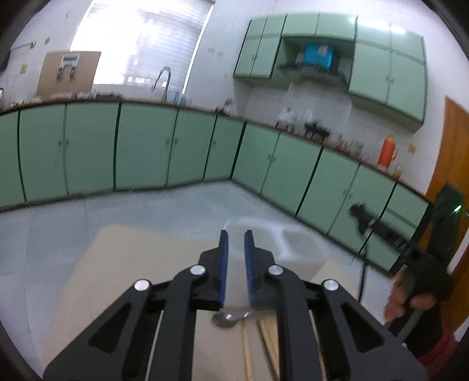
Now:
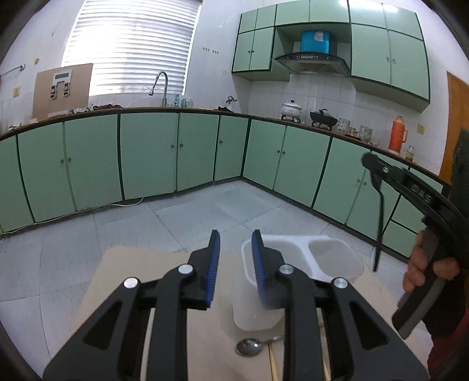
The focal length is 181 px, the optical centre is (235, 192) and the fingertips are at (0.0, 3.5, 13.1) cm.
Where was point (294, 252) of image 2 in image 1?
[269, 238]
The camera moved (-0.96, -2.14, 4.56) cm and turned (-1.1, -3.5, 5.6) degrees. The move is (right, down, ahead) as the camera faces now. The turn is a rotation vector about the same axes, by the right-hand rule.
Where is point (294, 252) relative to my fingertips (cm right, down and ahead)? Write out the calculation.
In image 1: (269, 238)
Lens distortion: too large to triangulate
Depth by eye ≈ 19.3 cm
Right of the camera ≈ 6.8 cm
Down from the camera ≈ 6.9 cm
From the fingertips = (right, down, depth) - fingertips = (6.8, 6.9, 19.3) - (0.0, 3.5, 13.1) = (6.8, 3.4, 6.2) cm
Is that point where the fingertips would close? no
